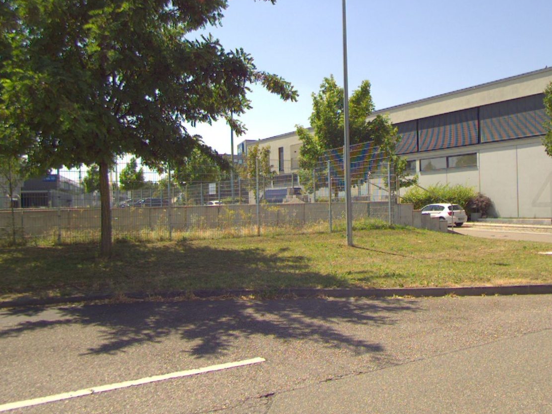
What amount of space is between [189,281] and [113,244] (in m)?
3.14

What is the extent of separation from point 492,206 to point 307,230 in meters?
24.1

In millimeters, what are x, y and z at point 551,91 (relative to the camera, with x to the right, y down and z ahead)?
(13749, -5530, 24012)

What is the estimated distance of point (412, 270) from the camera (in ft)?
28.4

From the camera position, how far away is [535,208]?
30.9 m

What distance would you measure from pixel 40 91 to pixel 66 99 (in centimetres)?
57

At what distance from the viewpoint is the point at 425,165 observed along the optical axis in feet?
127

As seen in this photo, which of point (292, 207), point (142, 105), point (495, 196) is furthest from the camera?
point (495, 196)

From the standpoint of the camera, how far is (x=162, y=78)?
9164 mm

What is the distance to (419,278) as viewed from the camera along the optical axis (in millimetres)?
8019

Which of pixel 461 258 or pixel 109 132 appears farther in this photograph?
pixel 461 258

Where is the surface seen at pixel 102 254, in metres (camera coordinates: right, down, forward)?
(-3.33, 0.86, 9.52)

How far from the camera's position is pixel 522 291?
7848 mm

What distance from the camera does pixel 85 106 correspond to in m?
8.29

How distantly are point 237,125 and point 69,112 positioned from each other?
6201mm

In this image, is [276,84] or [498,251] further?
[498,251]

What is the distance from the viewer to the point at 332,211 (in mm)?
16438

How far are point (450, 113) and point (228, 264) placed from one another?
31669mm

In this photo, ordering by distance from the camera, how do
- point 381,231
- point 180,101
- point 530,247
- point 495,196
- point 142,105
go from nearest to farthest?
point 142,105, point 180,101, point 530,247, point 381,231, point 495,196

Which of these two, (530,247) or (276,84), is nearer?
(276,84)

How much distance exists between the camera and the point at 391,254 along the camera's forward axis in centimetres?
1098

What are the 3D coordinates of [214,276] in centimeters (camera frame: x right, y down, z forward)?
(-99, 110, 803)

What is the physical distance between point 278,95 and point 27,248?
5713mm
